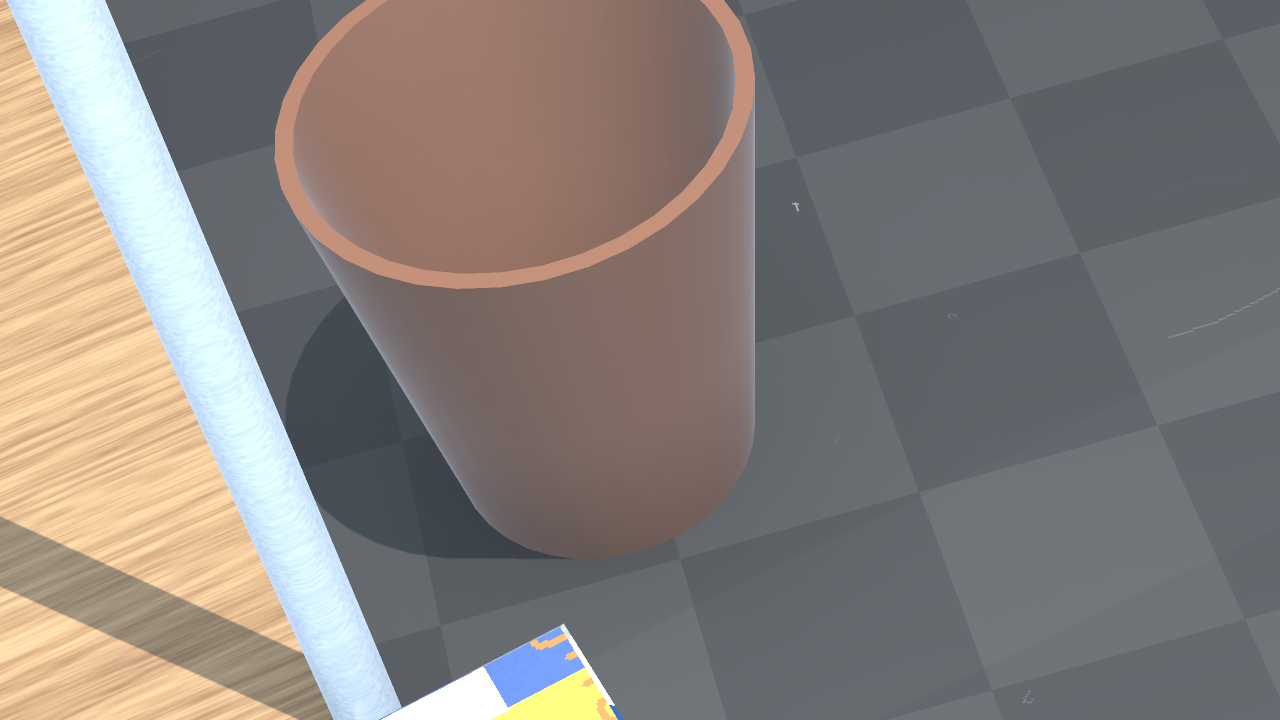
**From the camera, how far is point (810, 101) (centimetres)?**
55 centimeters.

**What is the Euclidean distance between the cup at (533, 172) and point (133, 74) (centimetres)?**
15 centimeters.

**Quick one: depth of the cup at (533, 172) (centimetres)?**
50 centimeters.

